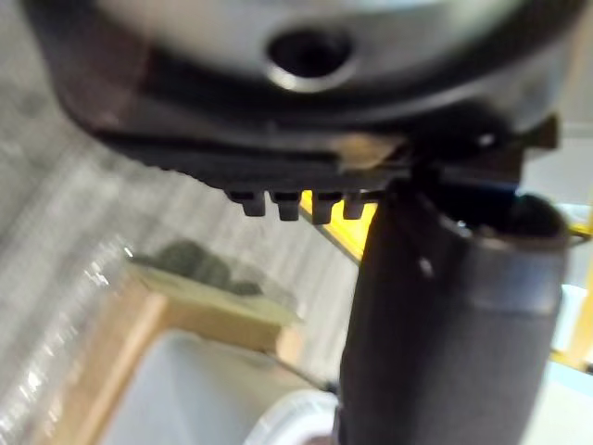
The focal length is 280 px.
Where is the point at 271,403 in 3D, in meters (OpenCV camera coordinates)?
(-0.037, 0.170, 0.288)

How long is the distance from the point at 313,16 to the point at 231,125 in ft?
0.07

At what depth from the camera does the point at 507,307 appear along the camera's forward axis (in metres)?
0.04

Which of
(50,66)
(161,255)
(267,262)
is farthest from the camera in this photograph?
(267,262)

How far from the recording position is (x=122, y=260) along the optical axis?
0.62m

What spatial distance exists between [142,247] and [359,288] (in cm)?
69.5

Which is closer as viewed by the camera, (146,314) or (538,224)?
(538,224)

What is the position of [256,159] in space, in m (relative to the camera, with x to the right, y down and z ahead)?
(-0.011, -0.016, 0.057)

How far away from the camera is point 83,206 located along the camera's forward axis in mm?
547

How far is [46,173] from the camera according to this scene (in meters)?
0.49

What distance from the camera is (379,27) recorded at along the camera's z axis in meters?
0.04

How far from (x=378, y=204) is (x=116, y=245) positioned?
0.69 m

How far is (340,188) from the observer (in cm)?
7.9

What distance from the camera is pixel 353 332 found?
67 mm

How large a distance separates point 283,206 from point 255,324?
50.2 cm

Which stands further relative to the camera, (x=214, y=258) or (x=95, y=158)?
(x=214, y=258)

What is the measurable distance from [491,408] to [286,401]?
0.28m

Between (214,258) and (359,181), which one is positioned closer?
(359,181)

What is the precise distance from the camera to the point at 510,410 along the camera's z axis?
1.95 inches

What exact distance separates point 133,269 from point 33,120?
30.9 cm

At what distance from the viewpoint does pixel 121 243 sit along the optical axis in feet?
1.99

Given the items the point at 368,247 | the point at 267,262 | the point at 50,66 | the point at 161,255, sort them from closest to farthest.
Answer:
the point at 50,66, the point at 368,247, the point at 161,255, the point at 267,262

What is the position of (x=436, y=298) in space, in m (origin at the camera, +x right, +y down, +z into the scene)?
(0.023, 0.011, 0.049)
